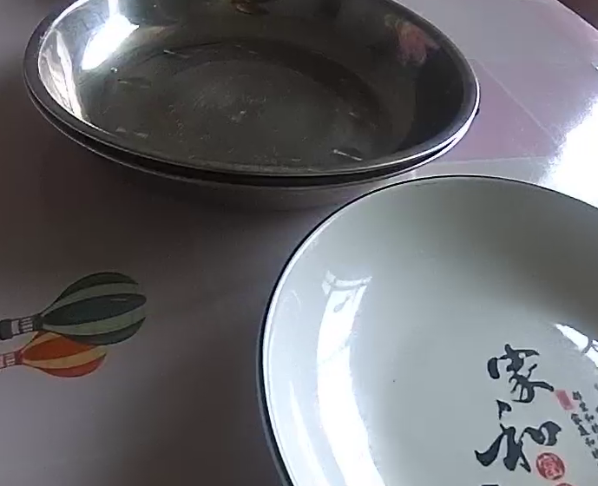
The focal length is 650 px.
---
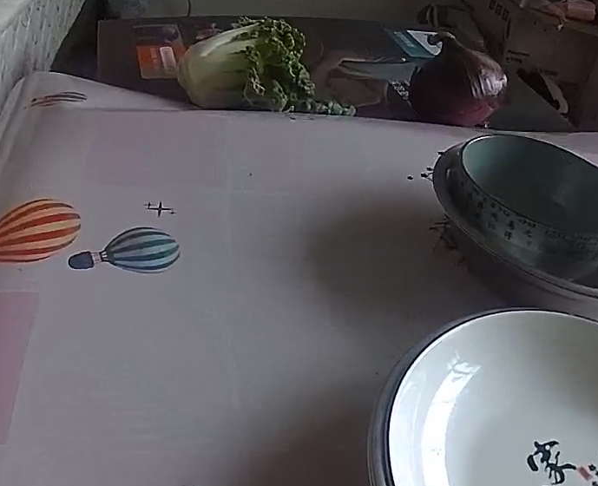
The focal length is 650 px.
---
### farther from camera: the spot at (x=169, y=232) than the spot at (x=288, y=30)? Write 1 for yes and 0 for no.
0

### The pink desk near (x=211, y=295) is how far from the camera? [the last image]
35.0 centimetres

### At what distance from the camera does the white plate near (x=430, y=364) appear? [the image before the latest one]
19.8 centimetres

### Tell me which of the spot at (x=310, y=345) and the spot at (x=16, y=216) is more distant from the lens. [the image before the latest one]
The spot at (x=16, y=216)

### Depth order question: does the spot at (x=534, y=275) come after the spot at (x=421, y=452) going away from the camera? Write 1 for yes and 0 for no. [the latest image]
1

